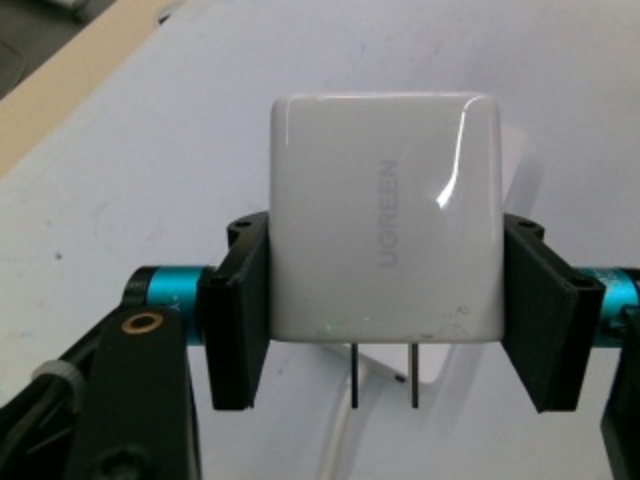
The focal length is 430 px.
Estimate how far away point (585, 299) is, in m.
0.073
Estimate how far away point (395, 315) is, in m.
0.096
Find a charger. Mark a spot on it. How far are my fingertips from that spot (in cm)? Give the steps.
Where the fingertips would meet: pixel (381, 264), depth: about 11.2 cm
Charger: pixel (387, 211), depth: about 9.6 cm
Forward = object depth - fingertip depth = 9.6 - 11.2 = -1.6 cm
Right of the fingertips: about 0.0 cm
Down from the fingertips: about -1.3 cm
Distance = sqrt(forward^2 + right^2 + down^2) = sqrt((-1.6)^2 + 0.0^2 + (-1.3)^2) = 2.1 cm
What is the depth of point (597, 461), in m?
0.254
